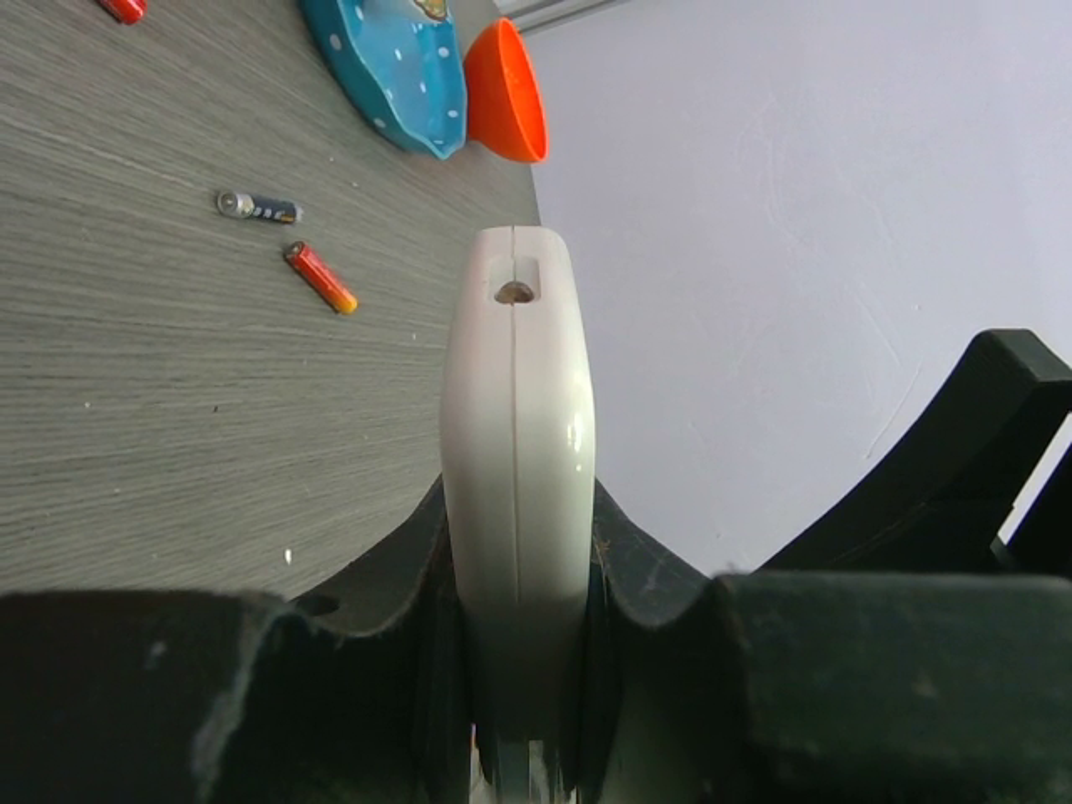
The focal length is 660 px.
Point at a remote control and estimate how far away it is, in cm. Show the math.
Position in the image: (516, 386)
Edge pixels: (447, 517), (592, 512)
Span in the image = √((592 − 447)² + (517 − 512)²) = 145 px
Actual span ≈ 1.7 cm
Depth = focal length × actual span ÷ span in the image = 660 × 1.7 ÷ 145 = 7.7 cm
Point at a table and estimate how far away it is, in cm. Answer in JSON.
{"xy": [168, 419], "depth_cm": 21.1}
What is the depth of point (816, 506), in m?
0.710
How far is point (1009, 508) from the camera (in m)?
0.141
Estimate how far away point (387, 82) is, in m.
0.399
